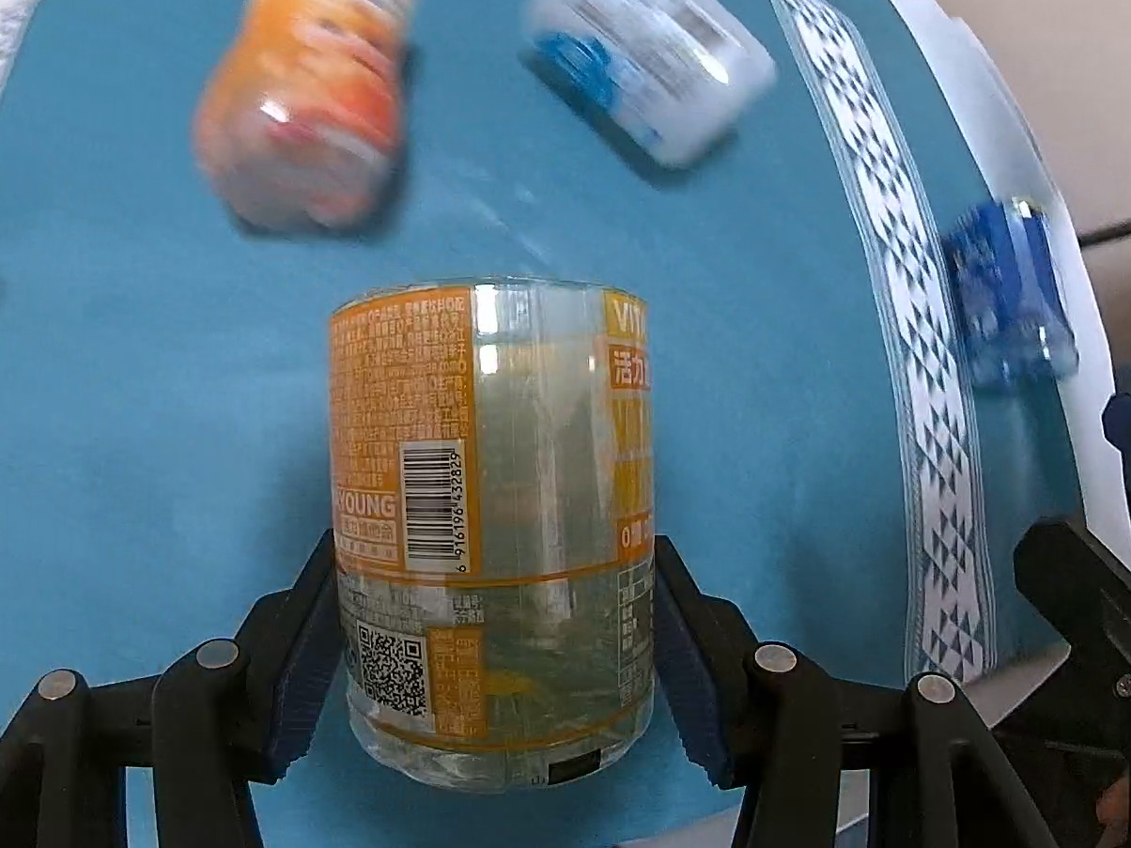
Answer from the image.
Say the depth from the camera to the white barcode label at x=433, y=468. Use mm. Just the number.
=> 71
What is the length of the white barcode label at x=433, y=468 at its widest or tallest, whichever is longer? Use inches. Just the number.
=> 0.7
